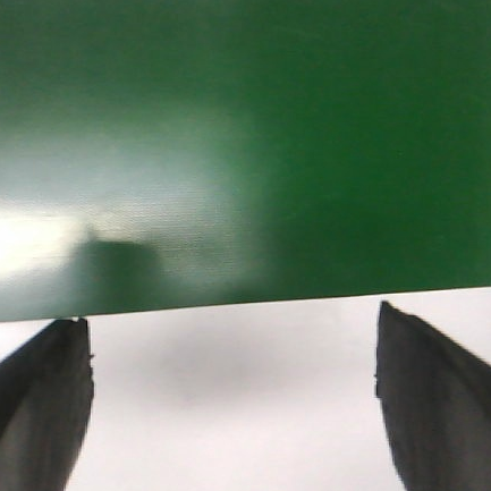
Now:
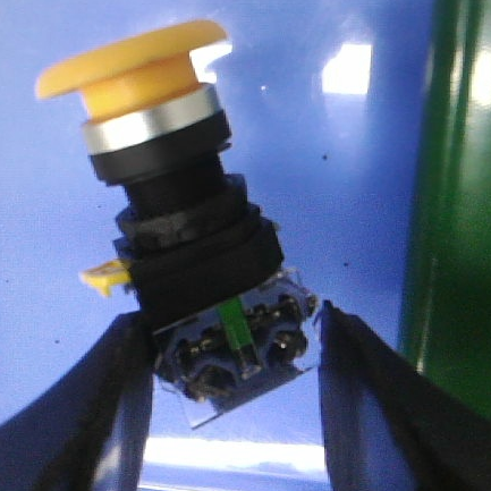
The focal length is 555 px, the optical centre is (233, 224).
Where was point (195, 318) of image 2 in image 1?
out of view
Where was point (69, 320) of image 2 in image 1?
out of view
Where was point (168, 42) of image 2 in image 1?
out of view
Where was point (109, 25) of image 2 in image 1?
out of view
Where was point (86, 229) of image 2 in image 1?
out of view
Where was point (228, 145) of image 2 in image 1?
out of view
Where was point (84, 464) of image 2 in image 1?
on the gripper
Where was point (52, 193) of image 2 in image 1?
out of view
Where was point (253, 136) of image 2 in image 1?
out of view
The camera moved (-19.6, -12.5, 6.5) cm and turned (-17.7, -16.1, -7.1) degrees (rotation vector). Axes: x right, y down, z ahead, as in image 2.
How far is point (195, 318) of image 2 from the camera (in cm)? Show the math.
In image 1: out of view, so can't triangulate
Depth by eye: about 11.9 cm
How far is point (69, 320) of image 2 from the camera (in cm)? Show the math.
In image 1: out of view, so can't triangulate
Depth by eye: about 25.1 cm
